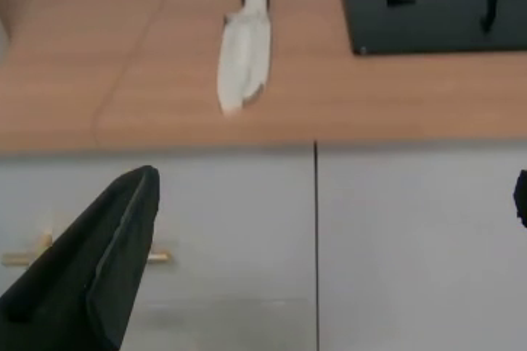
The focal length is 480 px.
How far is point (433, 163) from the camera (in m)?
0.36
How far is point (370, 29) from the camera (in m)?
0.43
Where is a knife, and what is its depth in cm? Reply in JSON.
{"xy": [241, 41], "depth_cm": 40.8}
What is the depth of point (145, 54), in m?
0.42
